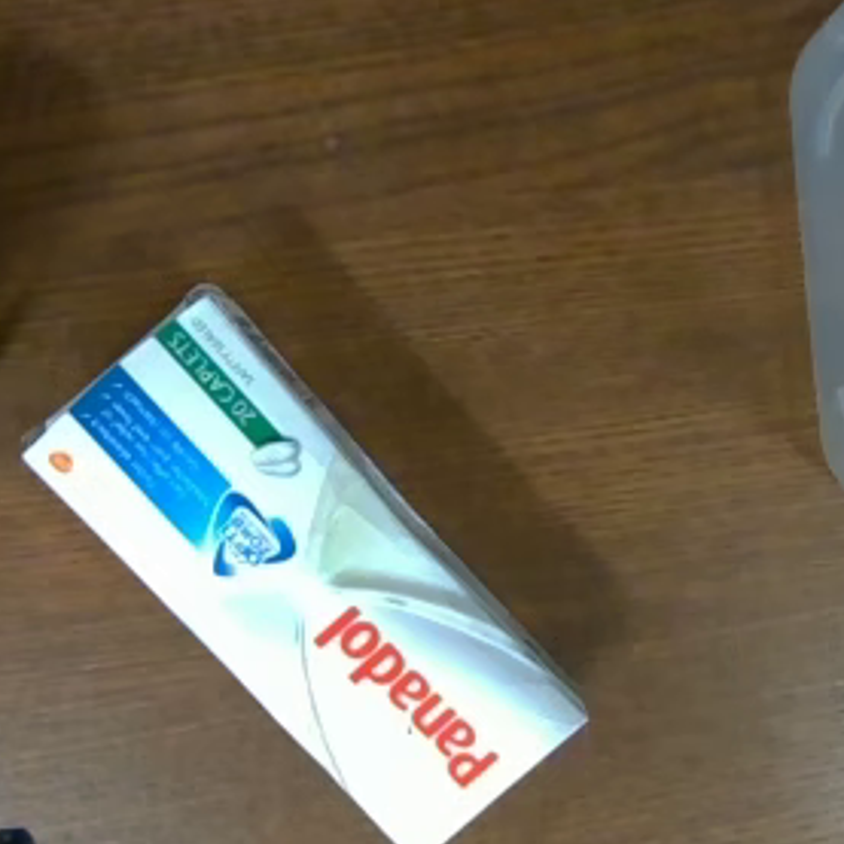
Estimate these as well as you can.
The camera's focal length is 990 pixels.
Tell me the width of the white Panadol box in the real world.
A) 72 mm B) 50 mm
B
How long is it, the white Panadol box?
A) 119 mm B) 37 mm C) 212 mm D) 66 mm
A
